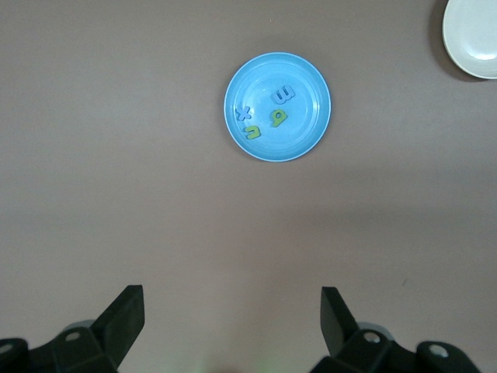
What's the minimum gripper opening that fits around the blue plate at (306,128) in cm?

20.1 centimeters

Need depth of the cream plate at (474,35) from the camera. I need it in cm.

54.9 centimeters

